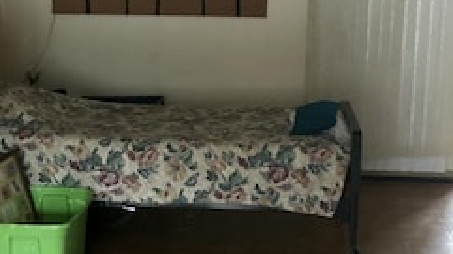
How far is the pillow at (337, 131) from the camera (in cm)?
449.6
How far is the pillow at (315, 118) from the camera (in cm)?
454.7
